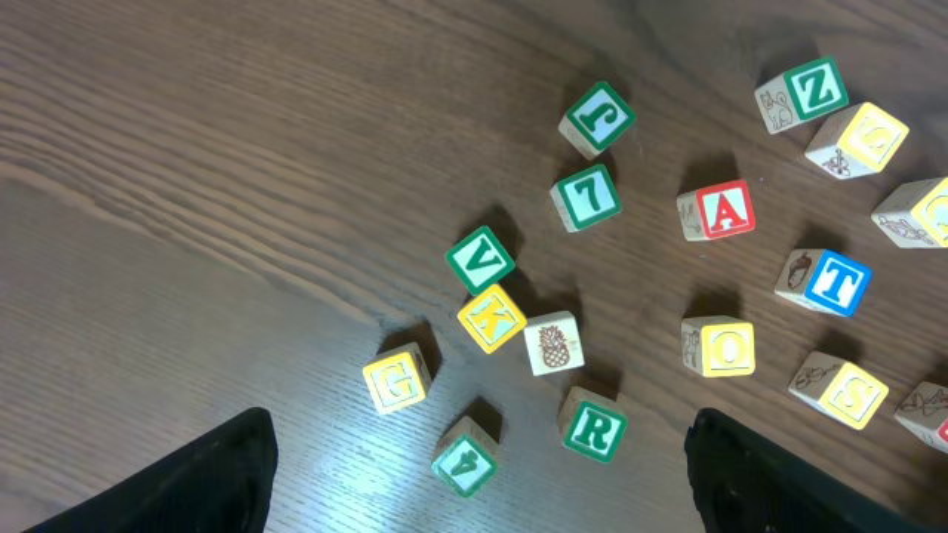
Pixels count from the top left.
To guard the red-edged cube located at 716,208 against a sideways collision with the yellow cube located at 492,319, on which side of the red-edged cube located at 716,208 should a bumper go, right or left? left
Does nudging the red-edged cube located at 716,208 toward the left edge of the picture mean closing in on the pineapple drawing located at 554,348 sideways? yes
